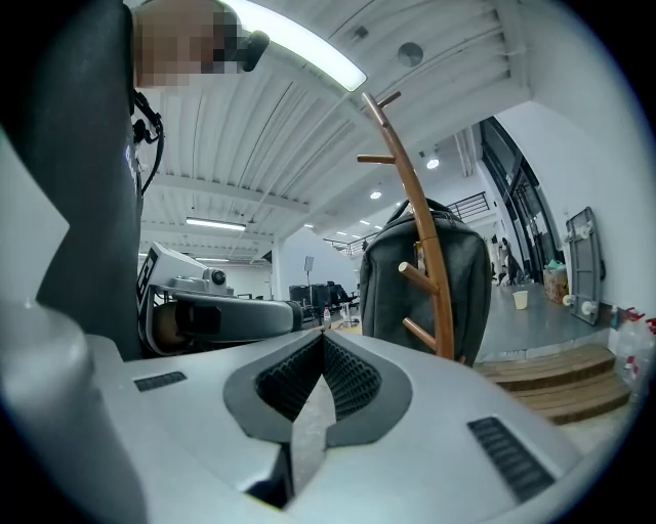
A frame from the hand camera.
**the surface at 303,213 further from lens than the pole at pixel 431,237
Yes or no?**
Yes.

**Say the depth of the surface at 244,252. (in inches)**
181.9in or so.

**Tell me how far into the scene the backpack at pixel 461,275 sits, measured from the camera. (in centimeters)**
Around 22.3cm.

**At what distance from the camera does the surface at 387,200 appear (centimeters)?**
The depth is 586.9cm.

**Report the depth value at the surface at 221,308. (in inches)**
Estimated at 3.7in.

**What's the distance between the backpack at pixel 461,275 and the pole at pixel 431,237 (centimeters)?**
~9.0cm

